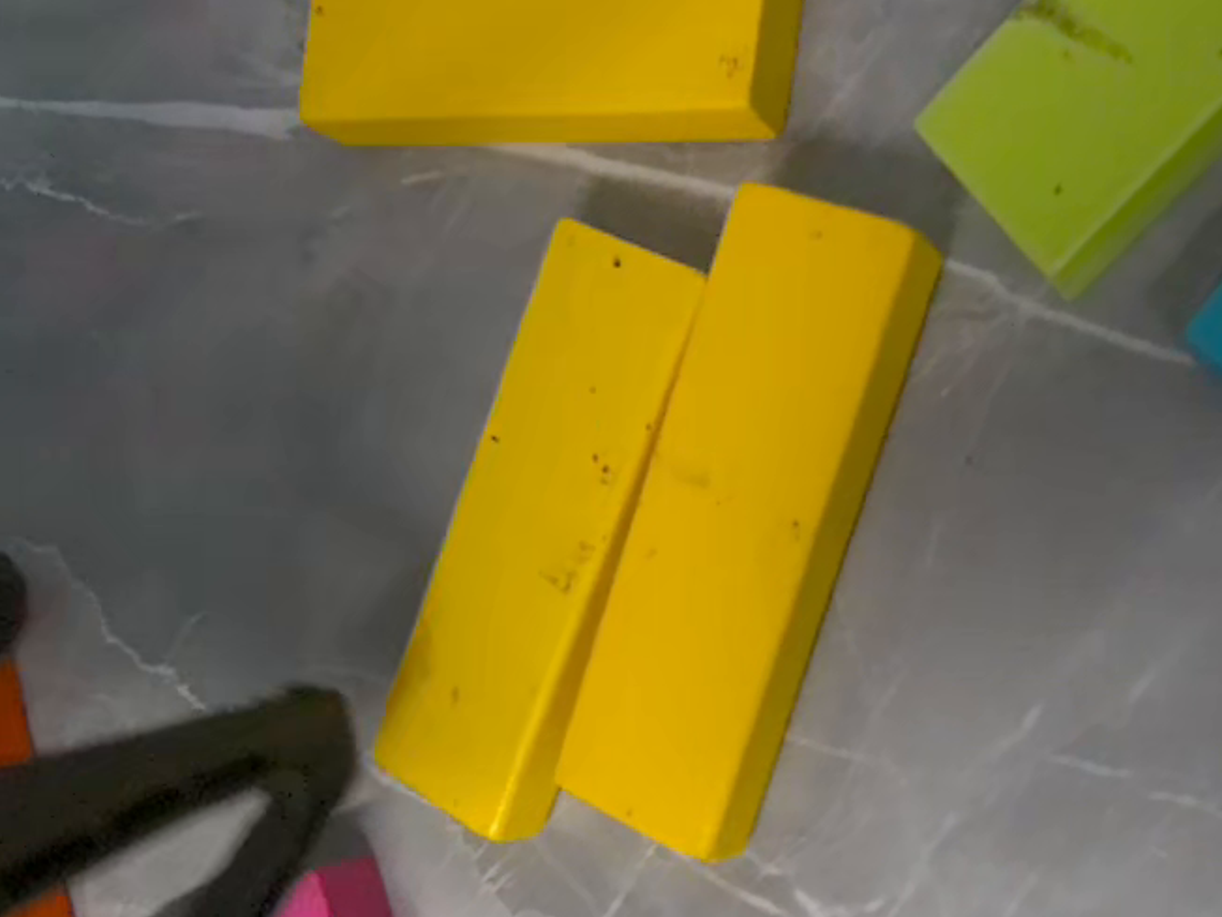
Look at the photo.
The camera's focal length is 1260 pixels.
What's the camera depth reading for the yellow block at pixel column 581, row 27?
20 cm

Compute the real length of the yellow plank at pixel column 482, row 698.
9 cm

